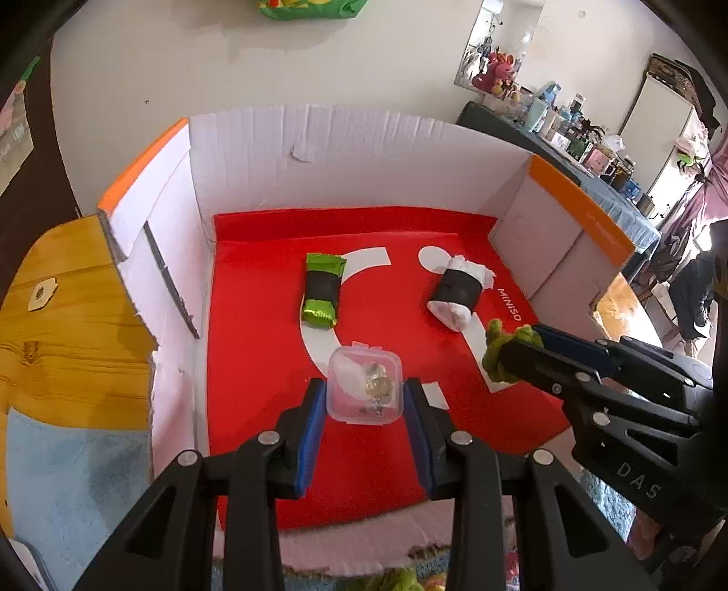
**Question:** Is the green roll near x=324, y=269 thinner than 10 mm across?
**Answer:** no

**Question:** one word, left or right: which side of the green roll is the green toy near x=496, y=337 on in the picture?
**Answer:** right

